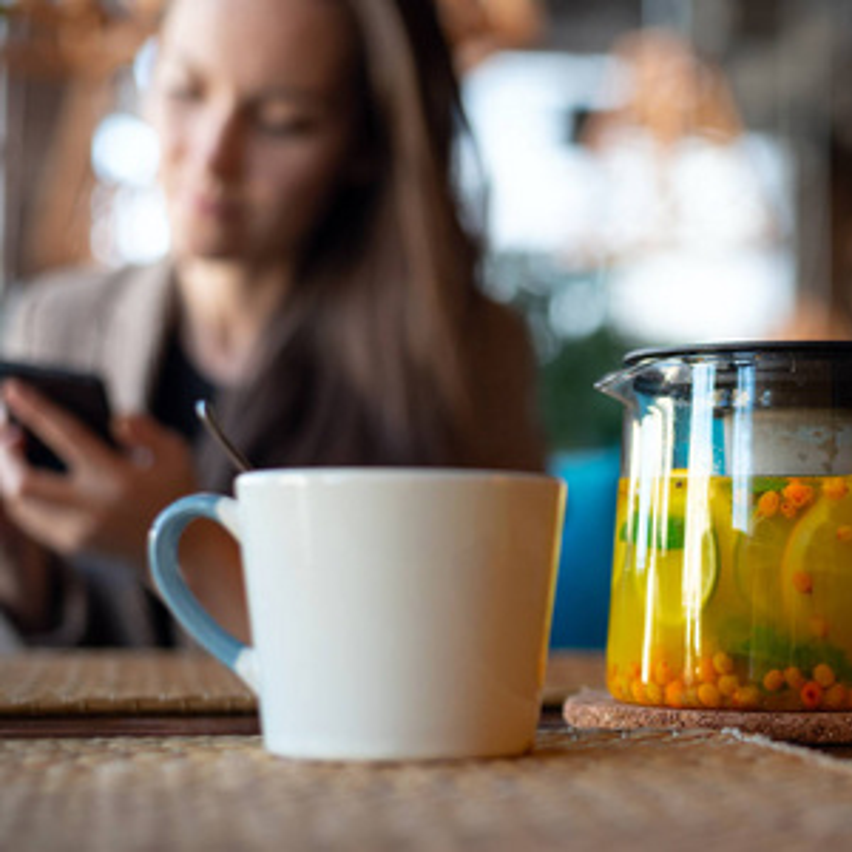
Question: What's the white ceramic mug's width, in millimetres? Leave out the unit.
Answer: 125

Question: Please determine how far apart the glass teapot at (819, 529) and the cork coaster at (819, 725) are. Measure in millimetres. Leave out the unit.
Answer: 68

